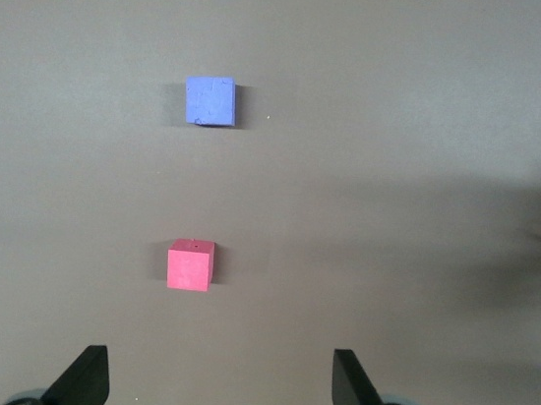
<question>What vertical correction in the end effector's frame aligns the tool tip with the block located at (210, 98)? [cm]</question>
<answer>up: 19.9 centimetres</answer>
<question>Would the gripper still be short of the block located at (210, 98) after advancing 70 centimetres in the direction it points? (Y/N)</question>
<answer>N</answer>
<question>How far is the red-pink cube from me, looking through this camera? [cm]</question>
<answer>55.2 centimetres</answer>
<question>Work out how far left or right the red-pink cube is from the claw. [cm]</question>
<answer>left: 7.0 centimetres</answer>
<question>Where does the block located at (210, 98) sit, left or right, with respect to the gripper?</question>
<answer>left</answer>
